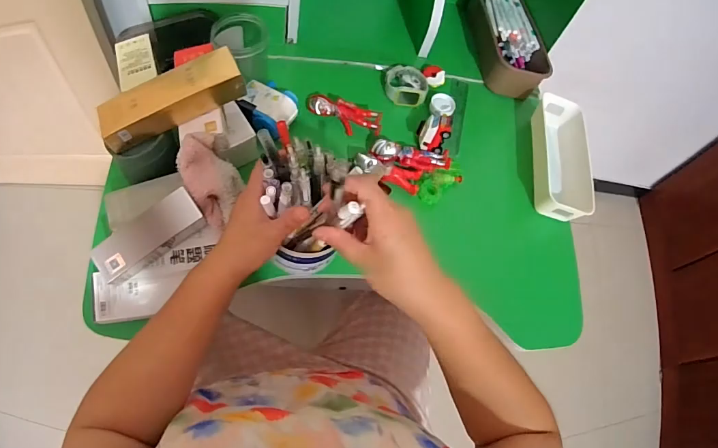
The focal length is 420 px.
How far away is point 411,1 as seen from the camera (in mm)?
714

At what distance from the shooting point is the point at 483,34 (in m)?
0.671

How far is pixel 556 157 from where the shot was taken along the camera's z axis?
0.672 m

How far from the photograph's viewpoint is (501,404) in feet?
1.238

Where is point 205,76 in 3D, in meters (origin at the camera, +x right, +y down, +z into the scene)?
(-0.167, -0.165, 0.421)

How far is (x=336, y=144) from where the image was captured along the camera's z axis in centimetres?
58.8

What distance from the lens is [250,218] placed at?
405 millimetres

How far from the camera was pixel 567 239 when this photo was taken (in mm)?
610

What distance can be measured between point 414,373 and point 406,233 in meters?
0.375

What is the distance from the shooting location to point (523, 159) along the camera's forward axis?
2.123ft

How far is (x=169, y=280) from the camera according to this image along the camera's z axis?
45.5cm

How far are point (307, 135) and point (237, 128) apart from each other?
11.0cm

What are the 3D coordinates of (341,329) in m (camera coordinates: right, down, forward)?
(-0.028, 0.181, 0.705)

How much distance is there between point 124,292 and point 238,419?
0.229 m

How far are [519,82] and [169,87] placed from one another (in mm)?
543

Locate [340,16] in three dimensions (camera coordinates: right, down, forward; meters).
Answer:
(-0.024, -0.365, 0.675)
